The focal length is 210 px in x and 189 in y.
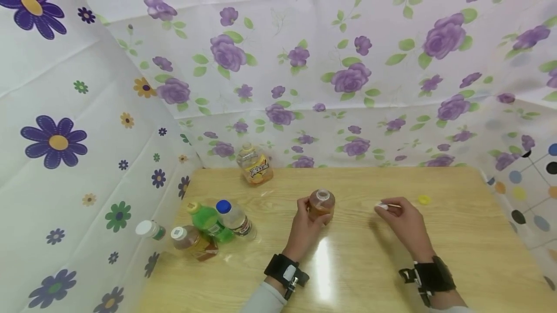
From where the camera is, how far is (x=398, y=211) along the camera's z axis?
54.2 centimetres

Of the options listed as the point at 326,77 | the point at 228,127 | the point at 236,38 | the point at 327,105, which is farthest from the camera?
the point at 228,127

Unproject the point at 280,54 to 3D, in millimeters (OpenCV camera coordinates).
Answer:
(0, -255, 479)

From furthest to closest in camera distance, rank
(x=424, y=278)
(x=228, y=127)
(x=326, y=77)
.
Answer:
(x=228, y=127) > (x=326, y=77) > (x=424, y=278)

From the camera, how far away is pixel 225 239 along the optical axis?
0.643 m

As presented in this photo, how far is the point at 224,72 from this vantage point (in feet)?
1.724

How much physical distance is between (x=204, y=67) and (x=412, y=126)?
580 millimetres

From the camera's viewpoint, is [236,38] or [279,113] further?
[279,113]

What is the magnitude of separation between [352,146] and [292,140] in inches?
7.59

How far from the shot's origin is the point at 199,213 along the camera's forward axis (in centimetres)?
53.4

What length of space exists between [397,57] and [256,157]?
500 millimetres

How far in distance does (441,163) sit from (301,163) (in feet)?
1.550

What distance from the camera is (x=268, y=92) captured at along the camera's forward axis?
557mm

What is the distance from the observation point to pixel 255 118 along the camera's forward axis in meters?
0.632

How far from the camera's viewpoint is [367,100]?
550 mm

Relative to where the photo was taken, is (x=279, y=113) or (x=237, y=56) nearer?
(x=237, y=56)

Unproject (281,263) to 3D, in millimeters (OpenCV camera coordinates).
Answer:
(4, 254, 461)

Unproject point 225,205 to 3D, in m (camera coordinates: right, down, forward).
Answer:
(-0.121, 0.117, 0.470)

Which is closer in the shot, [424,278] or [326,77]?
[424,278]

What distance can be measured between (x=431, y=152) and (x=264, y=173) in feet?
1.785

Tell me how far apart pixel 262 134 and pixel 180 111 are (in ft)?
0.809

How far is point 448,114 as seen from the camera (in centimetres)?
57.0

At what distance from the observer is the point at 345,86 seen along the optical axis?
52.4 centimetres
